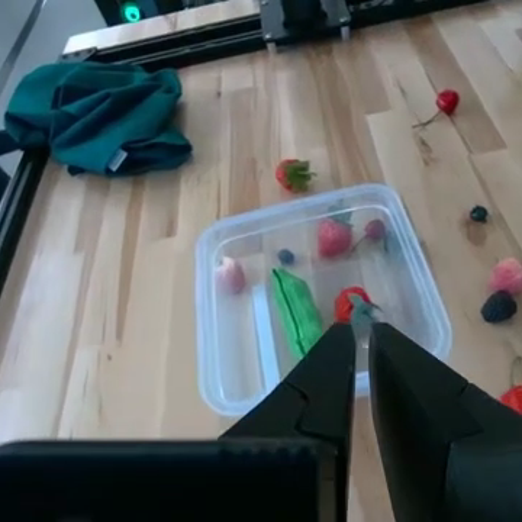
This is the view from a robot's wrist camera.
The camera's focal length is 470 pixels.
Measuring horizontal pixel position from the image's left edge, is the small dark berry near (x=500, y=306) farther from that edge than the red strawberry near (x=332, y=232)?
Yes
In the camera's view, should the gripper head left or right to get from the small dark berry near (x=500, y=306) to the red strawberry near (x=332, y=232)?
Left
